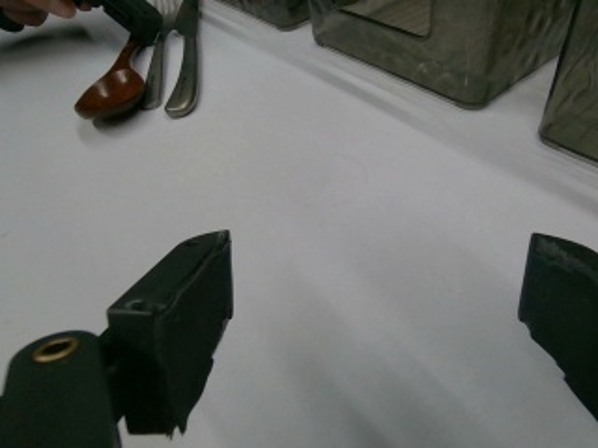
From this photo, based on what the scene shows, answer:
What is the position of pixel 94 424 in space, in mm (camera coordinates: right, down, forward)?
(-23, 22, 47)

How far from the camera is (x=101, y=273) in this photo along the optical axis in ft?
0.609

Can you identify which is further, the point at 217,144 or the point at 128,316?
the point at 217,144

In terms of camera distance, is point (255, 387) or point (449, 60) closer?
point (255, 387)

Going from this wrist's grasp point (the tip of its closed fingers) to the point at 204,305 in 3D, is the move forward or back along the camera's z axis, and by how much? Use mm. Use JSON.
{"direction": "back", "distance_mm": 35}

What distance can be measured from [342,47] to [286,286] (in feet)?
0.631

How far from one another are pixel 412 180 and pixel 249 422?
12.4 centimetres

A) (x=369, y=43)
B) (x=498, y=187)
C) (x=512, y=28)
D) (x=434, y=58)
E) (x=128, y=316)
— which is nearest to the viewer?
(x=128, y=316)

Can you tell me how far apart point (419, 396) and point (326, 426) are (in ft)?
0.099

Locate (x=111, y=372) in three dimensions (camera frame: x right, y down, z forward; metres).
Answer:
(-0.029, 0.023, 0.065)

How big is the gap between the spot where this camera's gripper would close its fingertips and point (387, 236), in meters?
0.061

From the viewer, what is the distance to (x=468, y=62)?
0.203 metres

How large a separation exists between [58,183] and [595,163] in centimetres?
27.7

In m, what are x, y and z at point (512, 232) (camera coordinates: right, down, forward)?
(0.087, 0.003, 0.158)

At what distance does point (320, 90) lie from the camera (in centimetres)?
25.8

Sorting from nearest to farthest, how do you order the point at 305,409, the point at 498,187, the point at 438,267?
the point at 305,409
the point at 438,267
the point at 498,187

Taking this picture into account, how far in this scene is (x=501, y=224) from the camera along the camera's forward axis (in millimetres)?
161

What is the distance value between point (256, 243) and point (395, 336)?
2.89 inches

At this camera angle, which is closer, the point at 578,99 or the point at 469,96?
the point at 578,99

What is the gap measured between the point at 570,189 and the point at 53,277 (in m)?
0.232

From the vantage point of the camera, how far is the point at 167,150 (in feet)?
0.798

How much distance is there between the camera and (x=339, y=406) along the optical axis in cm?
12.7

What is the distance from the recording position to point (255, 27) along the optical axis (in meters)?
0.347

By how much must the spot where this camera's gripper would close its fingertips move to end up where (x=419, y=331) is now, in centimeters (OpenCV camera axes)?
(2.3, 3.1, 2.7)

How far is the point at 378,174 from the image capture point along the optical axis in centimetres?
19.6

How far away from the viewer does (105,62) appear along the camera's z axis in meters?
0.345

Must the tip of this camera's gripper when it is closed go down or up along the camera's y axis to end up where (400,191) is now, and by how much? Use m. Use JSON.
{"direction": "up", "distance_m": 0.022}
